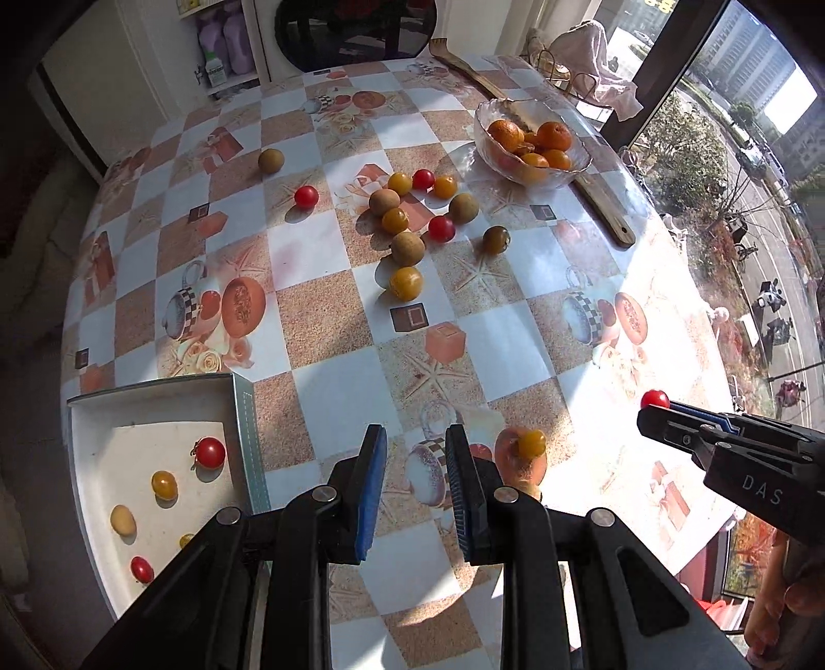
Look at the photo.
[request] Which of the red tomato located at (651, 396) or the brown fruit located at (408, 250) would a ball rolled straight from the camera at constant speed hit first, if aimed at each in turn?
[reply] the red tomato
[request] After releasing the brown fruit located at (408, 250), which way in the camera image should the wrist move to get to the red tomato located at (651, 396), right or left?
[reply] right
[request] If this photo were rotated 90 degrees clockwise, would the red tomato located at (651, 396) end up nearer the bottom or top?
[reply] bottom
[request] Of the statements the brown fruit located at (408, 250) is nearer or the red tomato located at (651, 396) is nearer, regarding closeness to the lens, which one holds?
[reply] the red tomato is nearer
